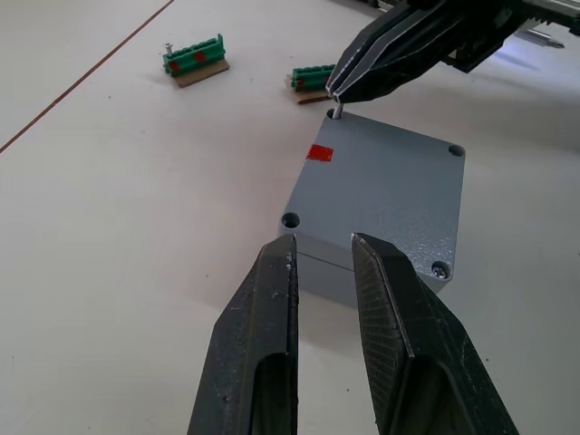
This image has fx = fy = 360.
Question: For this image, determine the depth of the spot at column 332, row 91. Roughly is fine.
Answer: 0.17 meters

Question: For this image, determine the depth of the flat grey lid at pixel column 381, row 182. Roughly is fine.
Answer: 0.17 meters

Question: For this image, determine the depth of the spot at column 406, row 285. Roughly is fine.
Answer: 0.07 meters

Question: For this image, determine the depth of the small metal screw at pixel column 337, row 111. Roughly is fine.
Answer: 0.18 meters

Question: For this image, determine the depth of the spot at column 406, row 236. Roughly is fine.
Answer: 0.15 meters

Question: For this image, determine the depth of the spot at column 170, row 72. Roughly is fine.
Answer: 0.26 meters

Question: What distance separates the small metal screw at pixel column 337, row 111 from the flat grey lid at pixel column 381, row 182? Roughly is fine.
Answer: 0.04 meters

